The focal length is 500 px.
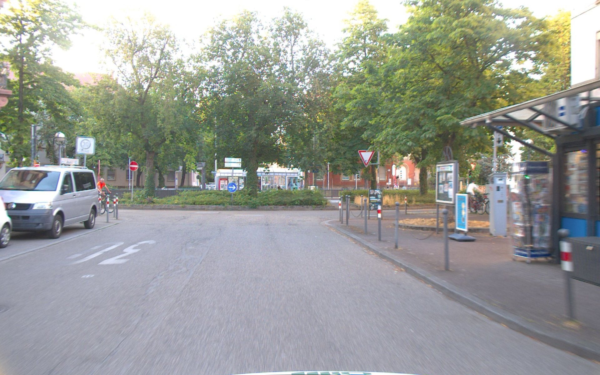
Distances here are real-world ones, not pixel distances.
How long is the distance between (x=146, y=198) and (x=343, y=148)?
1347 cm

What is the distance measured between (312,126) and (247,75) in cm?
633

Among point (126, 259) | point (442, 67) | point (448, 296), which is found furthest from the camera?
point (442, 67)

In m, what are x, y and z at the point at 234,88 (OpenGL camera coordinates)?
(-4.34, 5.64, -31.25)

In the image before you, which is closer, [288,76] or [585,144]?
[585,144]

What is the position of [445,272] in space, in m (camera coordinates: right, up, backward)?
(2.34, -1.40, -8.41)

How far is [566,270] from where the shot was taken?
27.2ft

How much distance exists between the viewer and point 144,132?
3241cm

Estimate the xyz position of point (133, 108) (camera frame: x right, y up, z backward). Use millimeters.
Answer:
(-11440, 4805, -33691)

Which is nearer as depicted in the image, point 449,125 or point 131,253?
point 131,253

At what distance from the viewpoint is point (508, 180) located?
1382cm

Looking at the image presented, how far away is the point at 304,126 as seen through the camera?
34.1m

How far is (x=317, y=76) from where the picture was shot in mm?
32098

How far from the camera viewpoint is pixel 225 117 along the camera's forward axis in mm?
34439

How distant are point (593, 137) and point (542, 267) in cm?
222

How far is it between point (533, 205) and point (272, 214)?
16440 millimetres

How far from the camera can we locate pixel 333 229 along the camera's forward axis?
56.1ft

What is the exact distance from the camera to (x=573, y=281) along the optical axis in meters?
7.52

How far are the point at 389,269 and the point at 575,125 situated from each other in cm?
385

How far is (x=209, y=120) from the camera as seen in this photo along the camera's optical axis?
34.7 m

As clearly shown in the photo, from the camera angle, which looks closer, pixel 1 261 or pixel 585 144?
pixel 585 144

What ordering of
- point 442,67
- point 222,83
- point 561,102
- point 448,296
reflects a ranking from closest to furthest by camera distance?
point 448,296
point 561,102
point 442,67
point 222,83

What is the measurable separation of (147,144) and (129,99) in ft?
10.1
